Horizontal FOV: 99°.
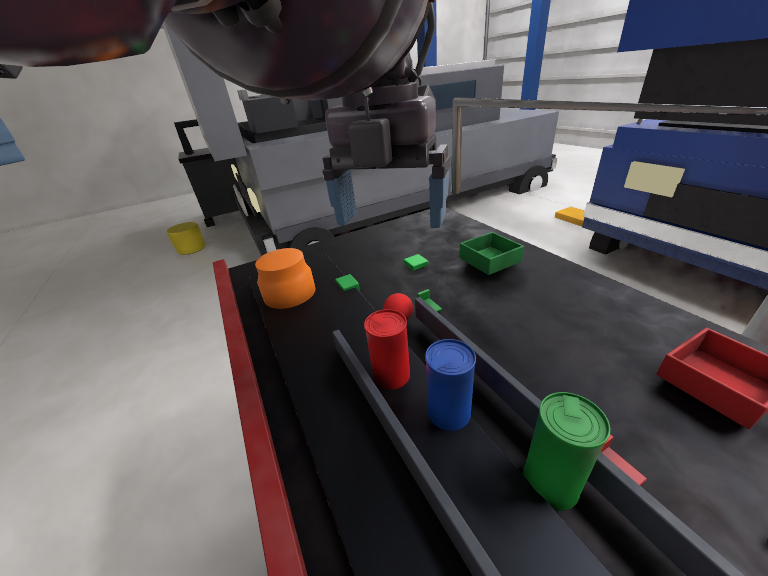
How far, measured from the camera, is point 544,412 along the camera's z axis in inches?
12.39

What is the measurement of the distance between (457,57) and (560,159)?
3.254 meters

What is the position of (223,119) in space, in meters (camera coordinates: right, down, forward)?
(-1.115, -1.171, 2.288)

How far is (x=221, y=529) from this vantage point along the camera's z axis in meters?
1.251

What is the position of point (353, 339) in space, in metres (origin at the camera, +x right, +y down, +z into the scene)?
(-0.053, 0.090, 0.575)

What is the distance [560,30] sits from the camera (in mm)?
5299

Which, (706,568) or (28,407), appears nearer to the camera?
(706,568)

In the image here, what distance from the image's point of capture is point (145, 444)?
62.53 inches

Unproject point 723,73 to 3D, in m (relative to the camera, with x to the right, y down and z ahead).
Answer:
(1.684, -1.064, 1.633)

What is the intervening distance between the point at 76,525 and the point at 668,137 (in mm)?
3452

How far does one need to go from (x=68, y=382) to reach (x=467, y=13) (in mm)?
7990

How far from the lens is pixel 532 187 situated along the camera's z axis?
3.962m

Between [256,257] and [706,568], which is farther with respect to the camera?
[256,257]

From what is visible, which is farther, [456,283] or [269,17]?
[456,283]

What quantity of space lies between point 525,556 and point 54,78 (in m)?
6.527

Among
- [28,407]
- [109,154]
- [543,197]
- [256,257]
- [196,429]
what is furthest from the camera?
[109,154]

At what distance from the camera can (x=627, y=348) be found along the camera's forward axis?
0.519 m

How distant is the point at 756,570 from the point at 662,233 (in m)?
2.348

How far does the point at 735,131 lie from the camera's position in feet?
5.681

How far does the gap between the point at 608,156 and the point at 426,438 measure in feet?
8.430

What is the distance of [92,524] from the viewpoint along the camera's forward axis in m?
1.309

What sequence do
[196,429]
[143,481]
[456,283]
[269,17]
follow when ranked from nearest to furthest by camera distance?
1. [269,17]
2. [456,283]
3. [143,481]
4. [196,429]

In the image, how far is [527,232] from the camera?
10.146ft
